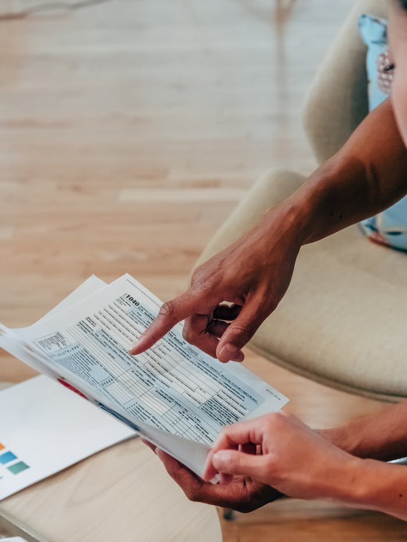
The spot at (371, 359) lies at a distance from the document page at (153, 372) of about 27 centimeters.
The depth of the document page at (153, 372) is 109 centimeters.
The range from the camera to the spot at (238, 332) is 109 centimeters.
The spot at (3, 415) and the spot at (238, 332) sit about 27 centimeters from each other.
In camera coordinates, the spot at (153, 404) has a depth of 106 centimeters.
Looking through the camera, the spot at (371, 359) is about 123 centimeters away.
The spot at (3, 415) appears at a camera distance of 118 centimeters.
